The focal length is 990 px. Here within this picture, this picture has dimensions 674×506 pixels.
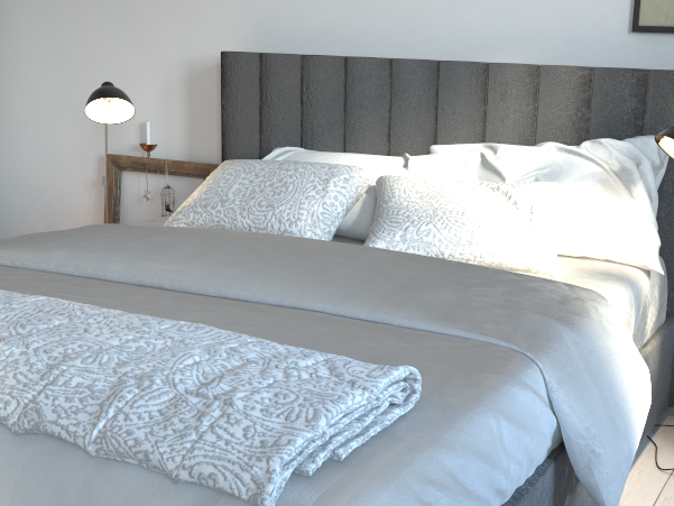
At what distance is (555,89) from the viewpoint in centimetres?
299

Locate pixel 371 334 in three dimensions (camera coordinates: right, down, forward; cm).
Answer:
(6, 15, 184)

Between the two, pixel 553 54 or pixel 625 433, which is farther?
pixel 553 54

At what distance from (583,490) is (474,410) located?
28.0 inches

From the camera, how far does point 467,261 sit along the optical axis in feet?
8.26

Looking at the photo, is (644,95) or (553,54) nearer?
(644,95)

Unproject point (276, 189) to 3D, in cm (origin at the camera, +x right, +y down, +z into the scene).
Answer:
(-16, -18, 278)

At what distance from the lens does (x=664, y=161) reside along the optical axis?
281cm

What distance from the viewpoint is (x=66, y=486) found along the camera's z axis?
1.34 meters

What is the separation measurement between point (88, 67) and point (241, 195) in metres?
1.58

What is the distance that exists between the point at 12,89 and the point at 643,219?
109 inches

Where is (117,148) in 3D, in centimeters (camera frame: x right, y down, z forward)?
(-87, -41, 408)

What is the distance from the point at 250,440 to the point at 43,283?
1049 millimetres

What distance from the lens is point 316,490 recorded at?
123 centimetres

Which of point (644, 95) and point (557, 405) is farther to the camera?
point (644, 95)

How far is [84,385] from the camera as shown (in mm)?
1430

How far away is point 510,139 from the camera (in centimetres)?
308

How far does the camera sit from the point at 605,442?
5.92 feet

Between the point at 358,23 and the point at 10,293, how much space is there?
1.95 metres

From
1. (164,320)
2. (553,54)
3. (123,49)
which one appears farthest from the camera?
(123,49)

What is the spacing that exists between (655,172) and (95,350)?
1831 mm

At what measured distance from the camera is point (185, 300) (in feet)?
6.70

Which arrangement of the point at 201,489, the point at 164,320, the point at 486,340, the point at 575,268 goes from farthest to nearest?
the point at 575,268 → the point at 486,340 → the point at 164,320 → the point at 201,489
